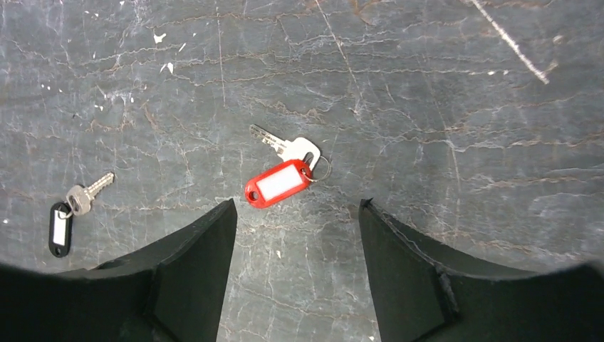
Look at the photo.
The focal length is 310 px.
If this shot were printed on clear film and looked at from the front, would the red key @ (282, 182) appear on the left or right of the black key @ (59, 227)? Right.
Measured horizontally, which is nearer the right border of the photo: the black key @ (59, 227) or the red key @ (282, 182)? The red key.
